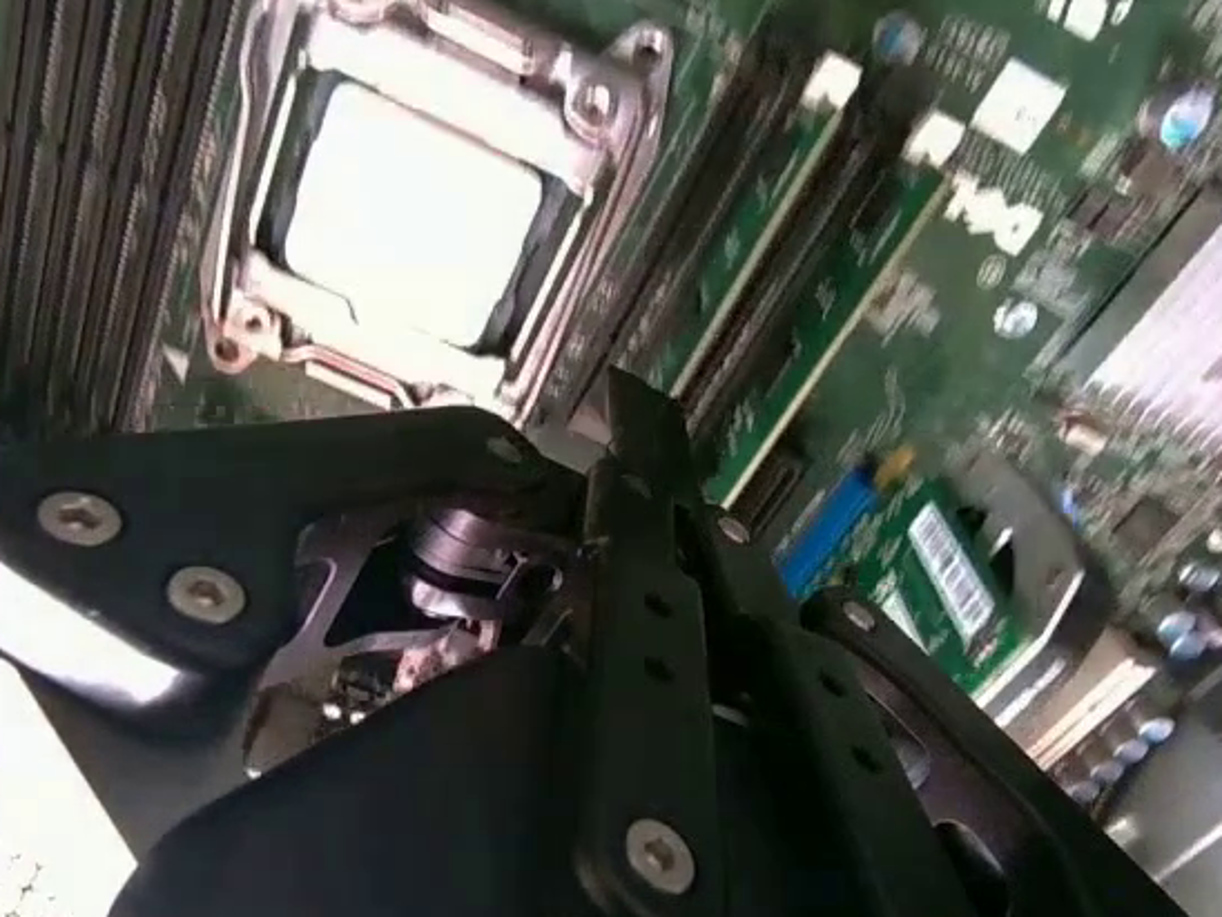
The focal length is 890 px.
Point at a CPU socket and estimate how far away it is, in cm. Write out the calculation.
Pixel: (442, 177)
Edge pixels: (250, 147), (620, 231)
Size in the image = sqrt((620 - 250)^2 + (231 - 147)^2) = 379 px
Real size ≈ 7.4 cm
Distance = focal length * real size / size in the image = 890 * 7.4 / 379 = 17.4 cm
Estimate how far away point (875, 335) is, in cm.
18.9
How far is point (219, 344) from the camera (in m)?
0.196
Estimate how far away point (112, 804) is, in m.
0.067
